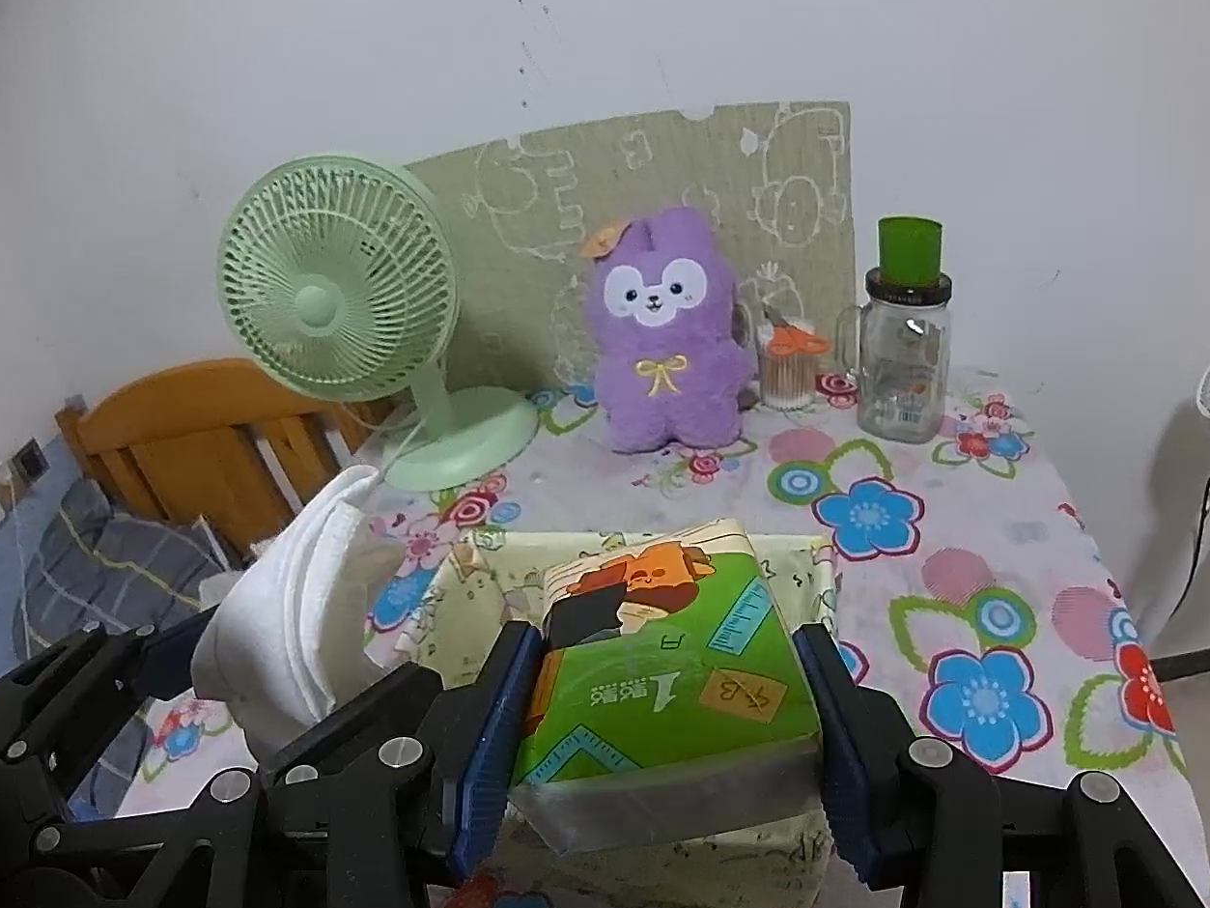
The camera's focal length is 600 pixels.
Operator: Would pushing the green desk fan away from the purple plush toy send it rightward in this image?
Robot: No.
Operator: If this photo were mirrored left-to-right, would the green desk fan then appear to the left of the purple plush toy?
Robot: No.
